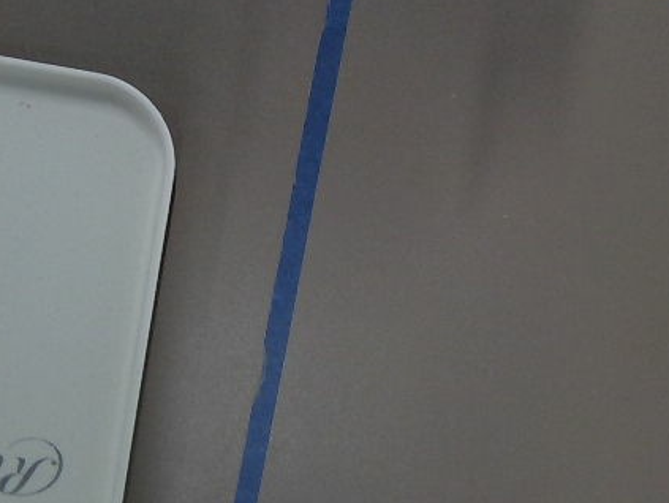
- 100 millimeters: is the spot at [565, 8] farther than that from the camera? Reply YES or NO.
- YES
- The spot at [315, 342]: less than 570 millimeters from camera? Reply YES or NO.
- YES
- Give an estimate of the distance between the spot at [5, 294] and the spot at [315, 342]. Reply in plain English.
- 134 millimeters or so.
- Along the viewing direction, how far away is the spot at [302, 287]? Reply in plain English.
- 316 millimeters.
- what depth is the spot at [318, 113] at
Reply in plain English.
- Approximately 303 millimeters.
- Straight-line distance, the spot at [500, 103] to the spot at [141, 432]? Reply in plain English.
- Close to 210 millimeters.
